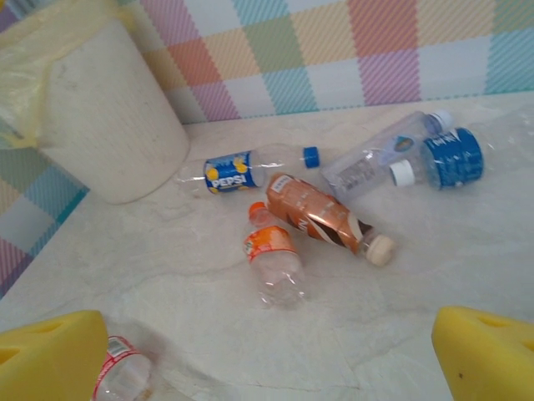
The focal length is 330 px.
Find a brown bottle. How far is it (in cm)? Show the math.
Pixel: (314, 212)
Endpoints: (267, 187), (392, 255)
Size in pixels = √((392 - 267)² + (255 - 187)²) = 142 px
Physical size ≈ 16.6 cm
Distance = focal length × physical size / size in pixels = 330 × 16.6 / 142 = 38.6 cm
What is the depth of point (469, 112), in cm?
45.9
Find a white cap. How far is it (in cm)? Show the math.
Pixel: (401, 170)
Endpoints: (398, 162), (406, 186)
Size in pixels = √((406 - 398)² + (186 - 162)²) = 25 px
Physical size ≈ 2.9 cm
Distance = focal length × physical size / size in pixels = 330 × 2.9 / 25 = 38.3 cm
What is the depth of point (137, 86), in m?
0.53
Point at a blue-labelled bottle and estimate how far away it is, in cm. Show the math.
Pixel: (244, 170)
Endpoints: (244, 151), (252, 187)
Size in pixels = √((252 - 244)² + (187 - 151)²) = 37 px
Physical size ≈ 5.4 cm
Distance = focal length × physical size / size in pixels = 330 × 5.4 / 37 = 48.2 cm
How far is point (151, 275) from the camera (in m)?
0.48
